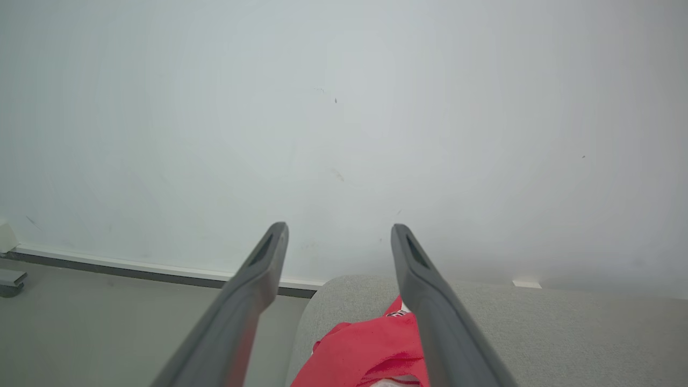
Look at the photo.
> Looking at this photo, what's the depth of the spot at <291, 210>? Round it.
About 0.65 m
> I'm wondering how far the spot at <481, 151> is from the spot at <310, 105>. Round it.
About 0.37 m
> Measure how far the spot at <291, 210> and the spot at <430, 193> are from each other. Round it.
About 0.33 m
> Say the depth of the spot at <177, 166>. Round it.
About 0.60 m
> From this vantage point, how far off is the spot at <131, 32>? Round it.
About 0.47 m
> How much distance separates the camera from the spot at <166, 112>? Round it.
About 0.54 m
